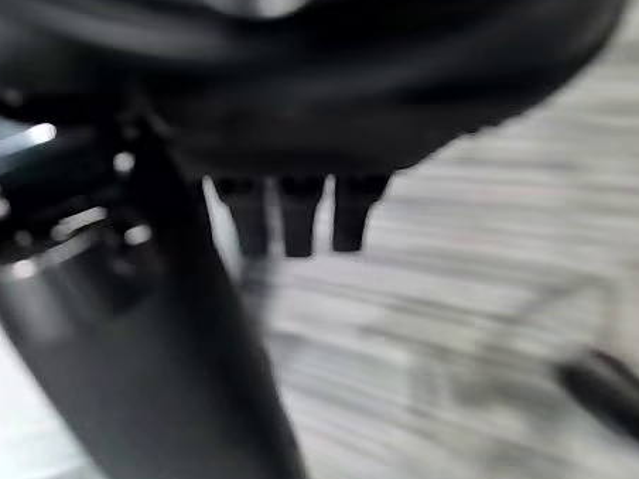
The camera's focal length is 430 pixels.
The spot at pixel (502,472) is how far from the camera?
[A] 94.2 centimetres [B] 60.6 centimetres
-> [B]
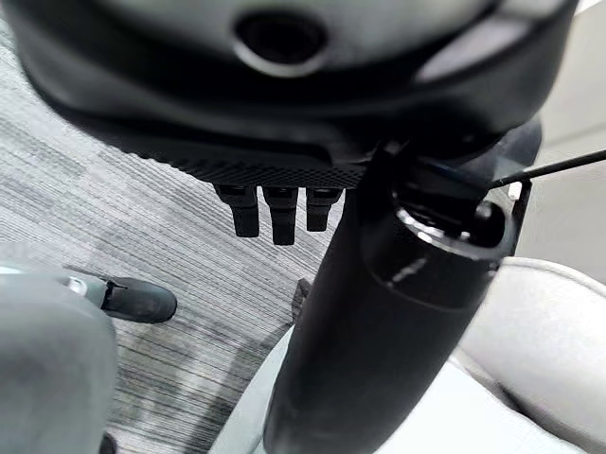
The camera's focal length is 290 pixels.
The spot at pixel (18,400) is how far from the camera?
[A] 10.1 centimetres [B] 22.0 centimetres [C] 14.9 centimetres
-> [A]
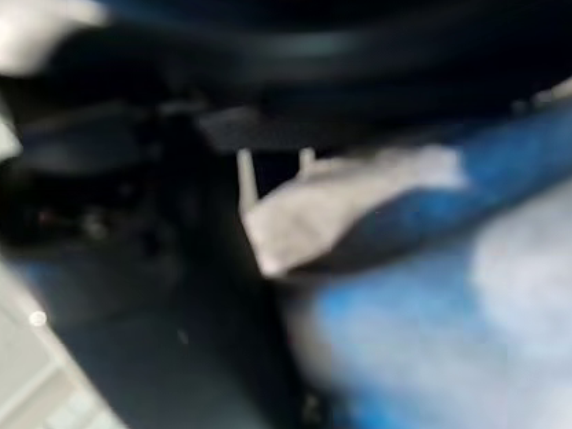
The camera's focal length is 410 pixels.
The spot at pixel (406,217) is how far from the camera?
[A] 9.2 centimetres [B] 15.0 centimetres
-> [A]
